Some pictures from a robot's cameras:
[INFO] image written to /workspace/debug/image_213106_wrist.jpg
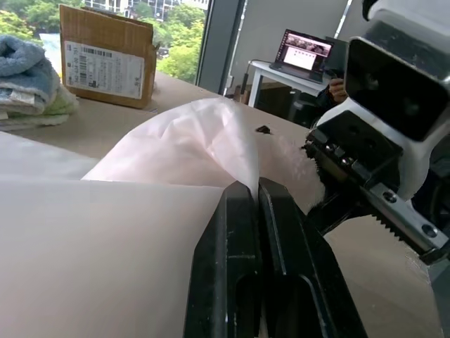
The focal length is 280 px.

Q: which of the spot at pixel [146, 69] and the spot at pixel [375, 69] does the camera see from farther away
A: the spot at pixel [146, 69]
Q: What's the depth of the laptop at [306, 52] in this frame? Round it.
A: 40 in
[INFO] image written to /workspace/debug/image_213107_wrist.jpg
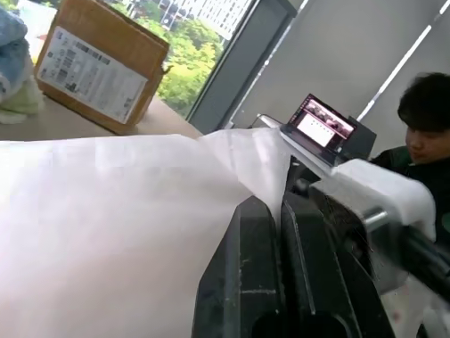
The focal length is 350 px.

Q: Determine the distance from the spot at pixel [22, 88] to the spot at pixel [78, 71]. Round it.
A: 4 in
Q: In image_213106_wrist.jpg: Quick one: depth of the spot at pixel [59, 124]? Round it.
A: 15 in
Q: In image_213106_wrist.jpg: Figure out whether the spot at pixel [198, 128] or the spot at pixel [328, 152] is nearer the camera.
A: the spot at pixel [198, 128]
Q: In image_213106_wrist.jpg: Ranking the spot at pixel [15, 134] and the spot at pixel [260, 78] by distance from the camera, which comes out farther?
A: the spot at pixel [260, 78]
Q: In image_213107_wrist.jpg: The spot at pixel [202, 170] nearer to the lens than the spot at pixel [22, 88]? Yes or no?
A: yes
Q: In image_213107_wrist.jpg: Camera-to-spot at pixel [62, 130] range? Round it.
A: 17 in
